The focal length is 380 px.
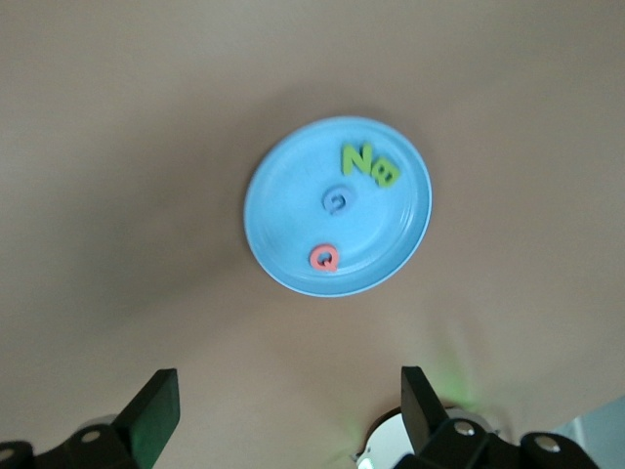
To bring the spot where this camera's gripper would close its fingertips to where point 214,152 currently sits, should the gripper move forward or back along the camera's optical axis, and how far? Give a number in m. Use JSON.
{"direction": "forward", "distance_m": 0.201}

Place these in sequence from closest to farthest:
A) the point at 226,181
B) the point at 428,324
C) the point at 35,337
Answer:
the point at 226,181 → the point at 35,337 → the point at 428,324

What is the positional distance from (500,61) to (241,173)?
281mm

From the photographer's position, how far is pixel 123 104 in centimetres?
33.2

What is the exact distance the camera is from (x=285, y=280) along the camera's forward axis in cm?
41.5

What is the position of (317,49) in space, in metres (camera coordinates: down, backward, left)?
(-0.169, -0.340, -0.003)

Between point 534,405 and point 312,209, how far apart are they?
547 mm

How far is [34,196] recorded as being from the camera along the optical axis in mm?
354

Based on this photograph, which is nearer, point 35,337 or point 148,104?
point 148,104

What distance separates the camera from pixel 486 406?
616 millimetres

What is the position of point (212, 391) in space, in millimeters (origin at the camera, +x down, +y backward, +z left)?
(205, -497, 135)

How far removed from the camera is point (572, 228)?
481mm

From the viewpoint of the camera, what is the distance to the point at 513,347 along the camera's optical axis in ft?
1.846

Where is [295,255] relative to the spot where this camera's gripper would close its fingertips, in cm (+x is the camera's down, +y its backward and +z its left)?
(-3.8, -25.6, 1.1)

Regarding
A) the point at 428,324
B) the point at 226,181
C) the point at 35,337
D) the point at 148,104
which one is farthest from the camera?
the point at 428,324

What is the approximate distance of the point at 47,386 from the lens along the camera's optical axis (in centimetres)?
44.9

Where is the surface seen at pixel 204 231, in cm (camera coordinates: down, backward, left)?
(-0.5, -39.8, 11.6)

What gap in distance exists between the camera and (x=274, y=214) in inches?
15.57

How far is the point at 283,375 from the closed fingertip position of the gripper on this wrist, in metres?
0.367

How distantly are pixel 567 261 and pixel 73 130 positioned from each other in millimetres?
596

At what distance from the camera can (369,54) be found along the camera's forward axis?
349 millimetres

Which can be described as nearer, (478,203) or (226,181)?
(226,181)

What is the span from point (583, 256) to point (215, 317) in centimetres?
49.0

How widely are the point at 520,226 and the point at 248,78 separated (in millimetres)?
364

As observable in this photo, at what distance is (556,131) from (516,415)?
48.6 centimetres

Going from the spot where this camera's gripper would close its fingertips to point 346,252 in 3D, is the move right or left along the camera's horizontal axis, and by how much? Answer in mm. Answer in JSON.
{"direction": "right", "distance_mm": 47}

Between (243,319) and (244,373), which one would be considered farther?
(244,373)
